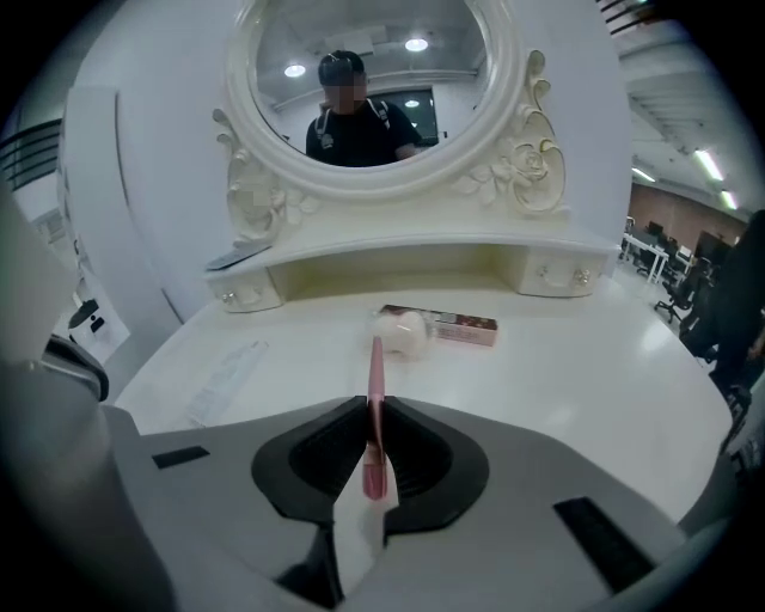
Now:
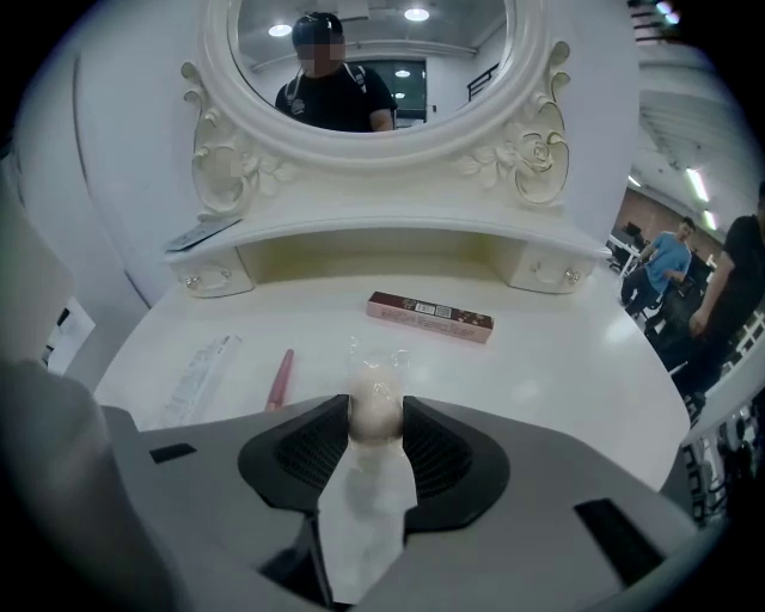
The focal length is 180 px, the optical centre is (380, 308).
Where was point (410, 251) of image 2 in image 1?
[423, 269]
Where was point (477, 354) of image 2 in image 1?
[484, 357]
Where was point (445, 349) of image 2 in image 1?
[451, 353]
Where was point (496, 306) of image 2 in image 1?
[505, 312]
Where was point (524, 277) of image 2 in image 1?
[532, 284]
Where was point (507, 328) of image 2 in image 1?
[516, 332]
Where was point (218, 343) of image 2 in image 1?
[248, 348]
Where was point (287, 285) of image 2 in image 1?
[311, 302]
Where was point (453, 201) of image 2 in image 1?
[459, 219]
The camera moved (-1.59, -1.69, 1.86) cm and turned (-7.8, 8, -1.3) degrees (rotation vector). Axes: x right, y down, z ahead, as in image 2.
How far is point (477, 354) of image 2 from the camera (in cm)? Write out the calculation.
Match in image 1: (484, 357)
Lens distortion: too large to triangulate
Estimated depth: about 15.7 cm
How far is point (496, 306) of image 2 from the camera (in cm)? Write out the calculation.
Match in image 1: (505, 312)
Lens distortion: too large to triangulate
Estimated depth: about 20.6 cm
